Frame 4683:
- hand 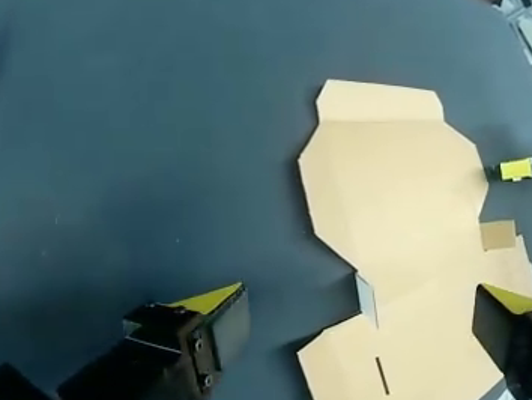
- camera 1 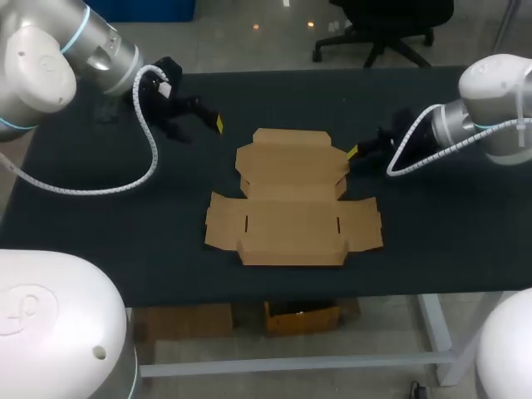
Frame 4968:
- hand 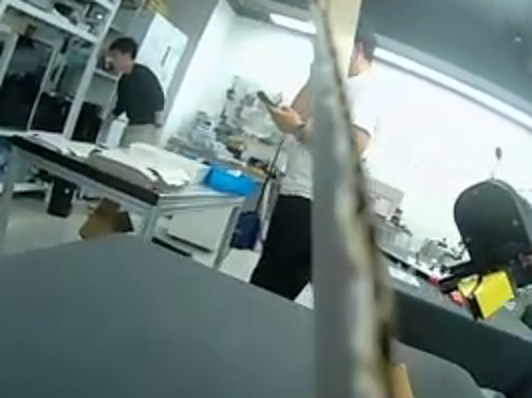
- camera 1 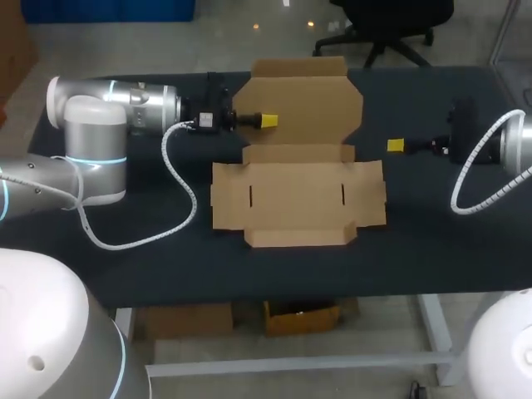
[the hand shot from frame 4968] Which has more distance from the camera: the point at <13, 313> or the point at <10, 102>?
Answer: The point at <10, 102>.
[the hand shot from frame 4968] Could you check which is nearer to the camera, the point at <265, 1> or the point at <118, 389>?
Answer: The point at <118, 389>.
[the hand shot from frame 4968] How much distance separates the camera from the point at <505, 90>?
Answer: Around 398 cm.
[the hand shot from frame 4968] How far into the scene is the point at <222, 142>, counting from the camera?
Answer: Around 488 cm.
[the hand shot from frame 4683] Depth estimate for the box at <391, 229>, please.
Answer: Around 28 cm.
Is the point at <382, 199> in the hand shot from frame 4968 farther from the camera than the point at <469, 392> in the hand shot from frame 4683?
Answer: Yes.
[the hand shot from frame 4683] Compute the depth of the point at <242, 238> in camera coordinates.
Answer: Around 24 cm.
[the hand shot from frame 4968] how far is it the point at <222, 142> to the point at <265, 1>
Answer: Around 173 cm.
